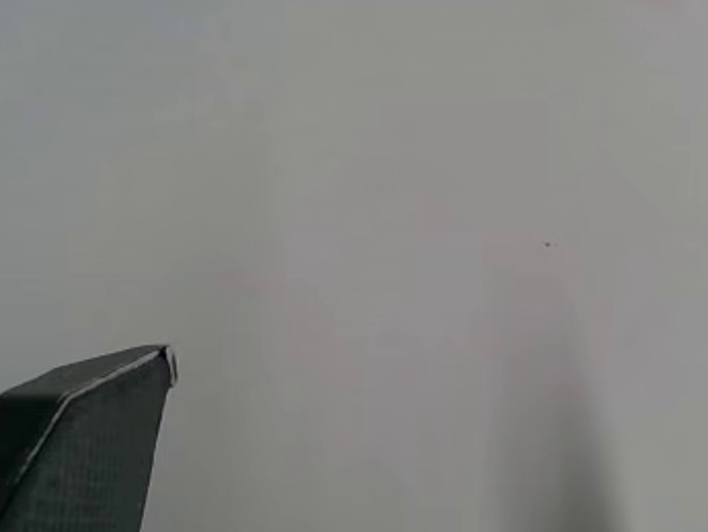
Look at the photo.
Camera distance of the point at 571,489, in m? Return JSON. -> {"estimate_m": 0.132}
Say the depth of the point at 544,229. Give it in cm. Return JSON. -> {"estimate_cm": 16.3}
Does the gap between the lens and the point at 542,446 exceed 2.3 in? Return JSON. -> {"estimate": true}
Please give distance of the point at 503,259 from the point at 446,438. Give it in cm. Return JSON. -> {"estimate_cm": 4.0}
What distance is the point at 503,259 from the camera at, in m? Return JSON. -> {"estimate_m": 0.158}
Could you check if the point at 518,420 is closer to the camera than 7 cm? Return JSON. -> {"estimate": false}
